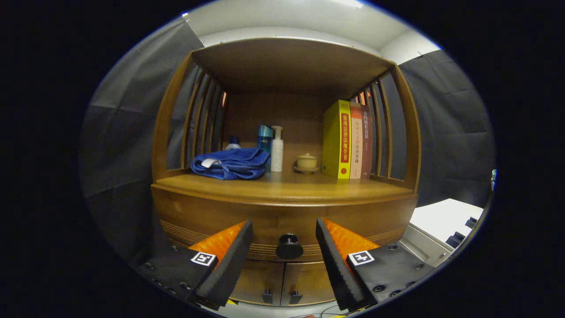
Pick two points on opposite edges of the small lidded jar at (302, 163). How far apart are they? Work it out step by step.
True span ≈ 7.9 cm
Opposite edges: (295, 163), (317, 163)
Apparent span = 317 - 295 = 22 px
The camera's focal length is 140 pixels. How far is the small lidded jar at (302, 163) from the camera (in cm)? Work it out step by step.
Depth = focal length × true span / apparent span = 140 × 7.9 / 22 = 50.3 cm
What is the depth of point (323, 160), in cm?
55.0
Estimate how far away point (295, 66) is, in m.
0.345
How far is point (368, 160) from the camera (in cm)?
41.1
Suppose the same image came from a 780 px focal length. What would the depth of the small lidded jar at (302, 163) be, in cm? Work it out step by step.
Depth = focal length × true span / apparent span = 780 × 7.9 / 22 = 280.1 cm
